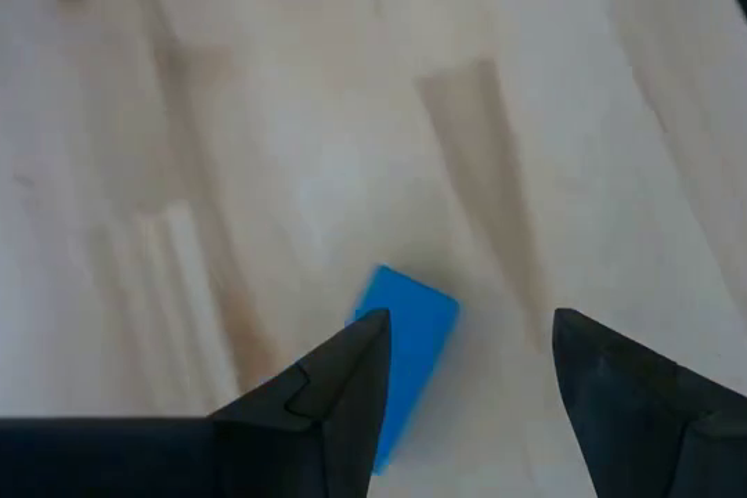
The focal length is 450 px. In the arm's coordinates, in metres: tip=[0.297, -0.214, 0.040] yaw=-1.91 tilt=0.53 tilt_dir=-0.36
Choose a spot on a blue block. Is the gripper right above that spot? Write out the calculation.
Blue block: pixel (406, 336)
Where the gripper would land: (463, 333)
Error right in the picture: about -0.020 m
Error up in the picture: about -0.002 m
Picture right, in the arm's axes = (cos(yaw), sin(yaw)) = (cos(-1.91), sin(-1.91)) = (-0.333, -0.943)
Picture up, in the arm's axes = (-sin(yaw), cos(yaw)) = (0.943, -0.333)
Move = error right * picture right + error up * picture up = -0.020 * (-0.333, -0.943) + (-0.002) * (0.943, -0.333) = (0.005, 0.020) m
New position = tip + move = (0.297, -0.214) + (0.005, 0.020) = (0.302, -0.194) m
Length of the move = sqrt(0.005^2 + 0.020^2) = 0.021 m
Lined up (within 0.02 m)? 0.021 >= 0.02, so no
